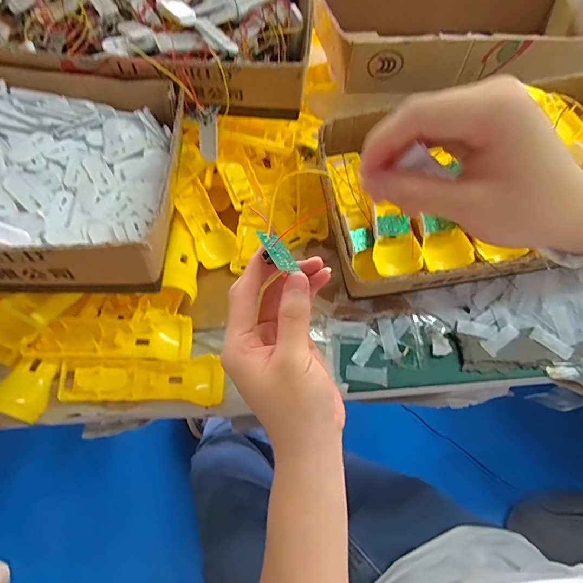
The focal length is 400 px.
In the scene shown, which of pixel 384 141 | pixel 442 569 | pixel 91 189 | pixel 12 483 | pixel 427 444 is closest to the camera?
pixel 384 141

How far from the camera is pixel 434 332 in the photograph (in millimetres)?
487

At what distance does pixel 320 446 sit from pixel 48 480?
3.621 ft

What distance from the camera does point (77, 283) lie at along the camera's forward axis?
0.347 meters

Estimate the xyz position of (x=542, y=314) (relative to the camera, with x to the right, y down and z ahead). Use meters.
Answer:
(0.317, 0.029, 0.503)

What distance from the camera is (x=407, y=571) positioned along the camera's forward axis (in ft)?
1.411

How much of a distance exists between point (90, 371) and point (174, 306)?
111mm

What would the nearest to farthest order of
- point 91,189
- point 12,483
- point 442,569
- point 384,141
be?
point 384,141 → point 91,189 → point 442,569 → point 12,483

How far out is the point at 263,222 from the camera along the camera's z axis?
53.0 centimetres

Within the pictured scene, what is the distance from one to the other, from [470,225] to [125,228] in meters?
0.290

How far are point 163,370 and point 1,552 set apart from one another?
917 millimetres

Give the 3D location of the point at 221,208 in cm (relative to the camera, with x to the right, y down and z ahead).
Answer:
(-10.1, -11.8, 57.2)

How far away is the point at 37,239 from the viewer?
0.350m

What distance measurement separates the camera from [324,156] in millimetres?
476

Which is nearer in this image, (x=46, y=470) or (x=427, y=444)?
(x=46, y=470)

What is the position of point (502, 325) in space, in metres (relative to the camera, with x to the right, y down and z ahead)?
(0.262, 0.042, 0.496)

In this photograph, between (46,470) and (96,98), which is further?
(46,470)

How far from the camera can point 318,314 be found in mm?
484

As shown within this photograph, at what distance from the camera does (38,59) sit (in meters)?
0.399

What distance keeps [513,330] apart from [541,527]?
0.818 metres

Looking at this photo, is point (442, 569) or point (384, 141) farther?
point (442, 569)

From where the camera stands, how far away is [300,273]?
0.876 feet

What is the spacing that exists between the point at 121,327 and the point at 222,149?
0.815ft
